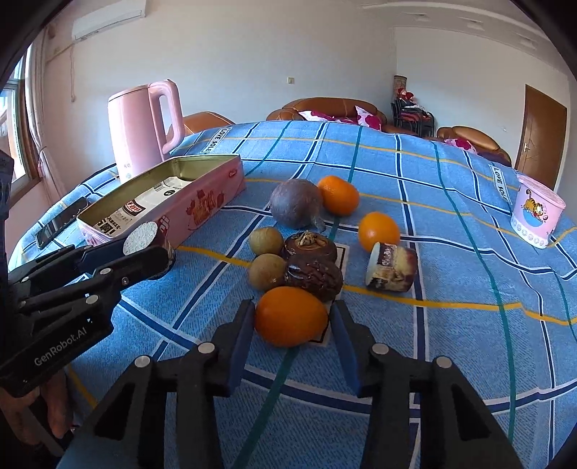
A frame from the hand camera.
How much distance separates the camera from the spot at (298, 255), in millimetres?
About 141 mm.
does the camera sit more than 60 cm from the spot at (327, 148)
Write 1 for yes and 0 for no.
0
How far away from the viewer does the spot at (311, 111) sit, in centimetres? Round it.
214 cm or so.
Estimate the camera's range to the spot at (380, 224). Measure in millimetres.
It's 167 mm away.
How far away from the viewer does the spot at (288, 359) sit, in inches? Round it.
Approximately 4 in.
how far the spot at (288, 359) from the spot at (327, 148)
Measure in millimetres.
I get 352 mm.
